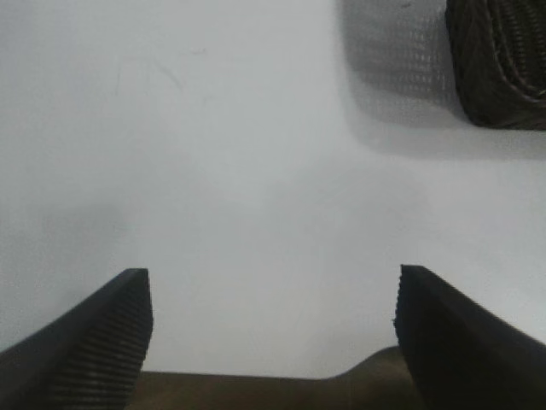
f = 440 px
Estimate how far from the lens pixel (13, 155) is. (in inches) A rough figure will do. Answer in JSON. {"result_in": 13}
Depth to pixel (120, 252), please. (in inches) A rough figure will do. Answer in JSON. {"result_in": 13}
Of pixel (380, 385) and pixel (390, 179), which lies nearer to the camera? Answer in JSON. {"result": "pixel (380, 385)"}
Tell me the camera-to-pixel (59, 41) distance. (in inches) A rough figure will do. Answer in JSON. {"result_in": 15}
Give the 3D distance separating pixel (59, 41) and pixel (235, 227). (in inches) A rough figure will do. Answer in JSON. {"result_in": 9}
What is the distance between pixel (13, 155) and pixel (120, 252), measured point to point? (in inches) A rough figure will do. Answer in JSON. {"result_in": 4}
